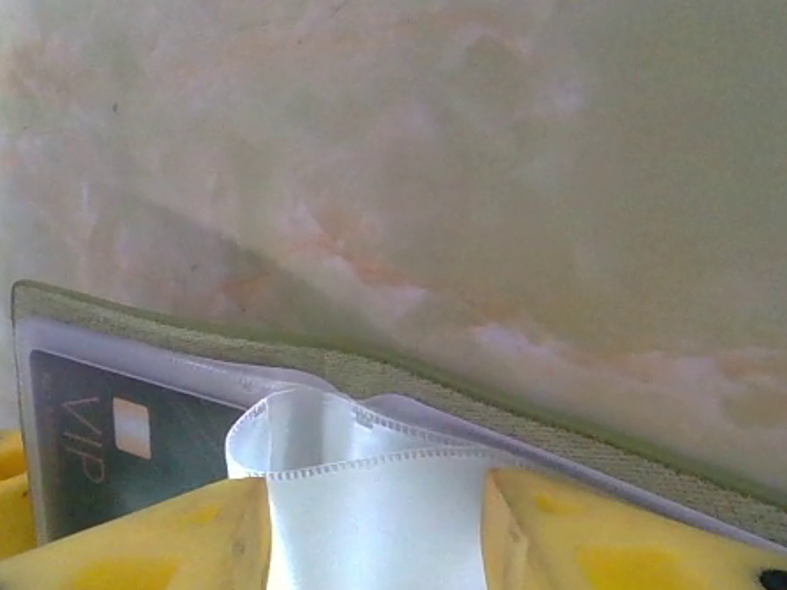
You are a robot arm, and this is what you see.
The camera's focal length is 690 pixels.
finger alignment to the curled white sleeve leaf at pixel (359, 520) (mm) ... left by 2, down by 5
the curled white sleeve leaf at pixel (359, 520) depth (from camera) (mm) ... 97
